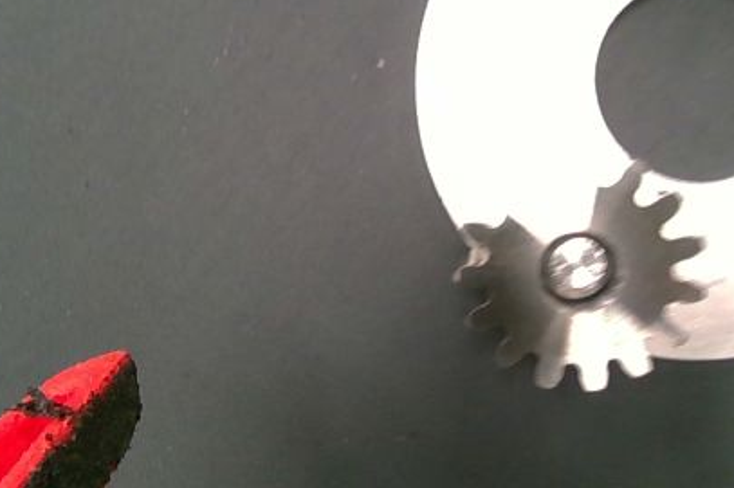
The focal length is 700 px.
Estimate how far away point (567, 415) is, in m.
0.19
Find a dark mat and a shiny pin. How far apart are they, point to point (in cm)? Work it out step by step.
Dark mat: at (137, 78), depth ~ 19.4 cm
Shiny pin: at (576, 267), depth ~ 15.1 cm
Offset across the image ~ 12.3 cm
Depth offset = 19.4 - 15.1 = 4.3 cm
Distance = sqrt(offset across the image**2 + depth offset**2) = sqrt(12.3**2 + 4.3**2) = 13.0 cm
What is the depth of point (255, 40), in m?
0.19
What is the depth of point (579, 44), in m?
0.18
